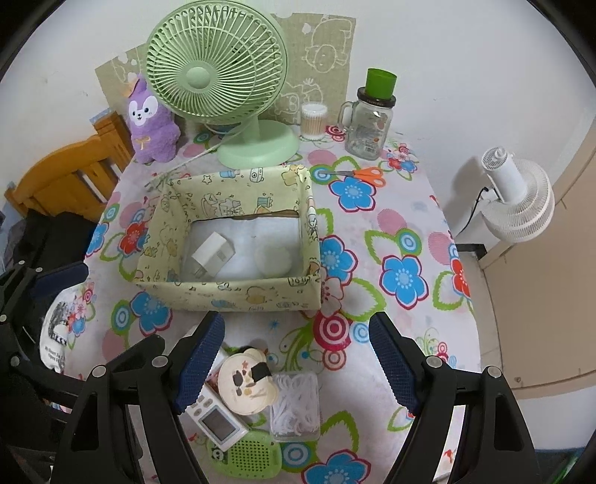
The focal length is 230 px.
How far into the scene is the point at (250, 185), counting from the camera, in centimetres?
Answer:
28.5 cm
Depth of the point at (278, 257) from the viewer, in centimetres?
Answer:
29.4 cm
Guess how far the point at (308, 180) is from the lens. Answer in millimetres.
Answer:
261 mm
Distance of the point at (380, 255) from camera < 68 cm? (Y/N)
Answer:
Y
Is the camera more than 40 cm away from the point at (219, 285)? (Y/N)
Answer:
N
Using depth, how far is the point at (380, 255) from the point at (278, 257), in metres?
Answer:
0.152 m
